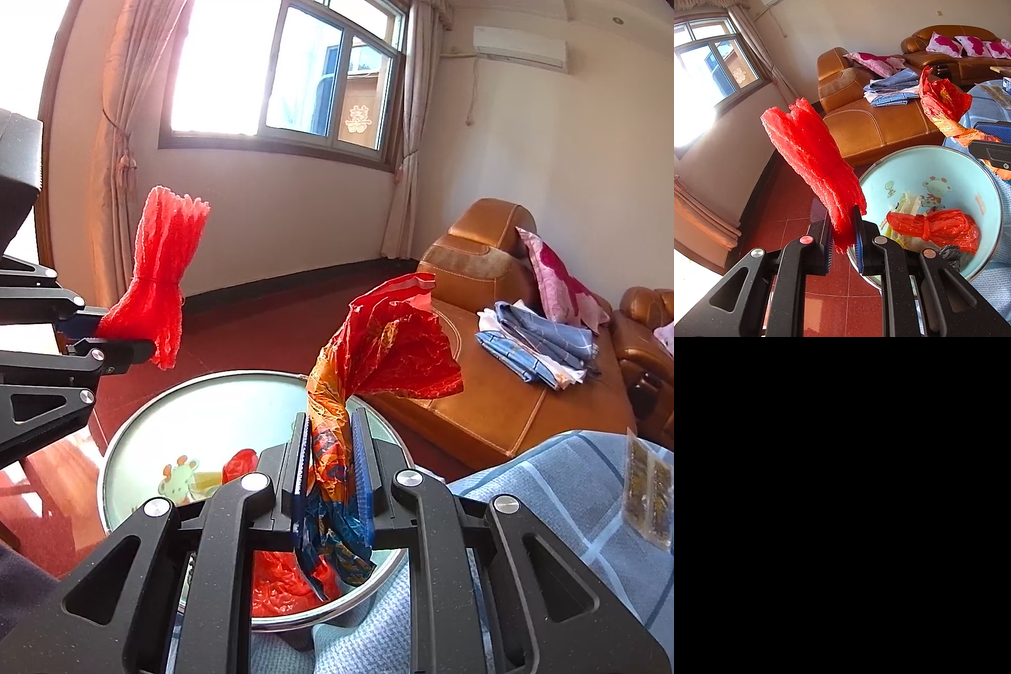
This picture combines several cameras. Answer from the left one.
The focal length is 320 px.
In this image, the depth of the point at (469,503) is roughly 72 millimetres.
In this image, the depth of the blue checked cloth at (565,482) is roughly 187 millimetres.
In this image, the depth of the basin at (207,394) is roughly 262 millimetres.
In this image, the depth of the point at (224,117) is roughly 1215 millimetres.
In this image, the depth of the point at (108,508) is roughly 141 millimetres.
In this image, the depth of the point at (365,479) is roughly 80 millimetres.
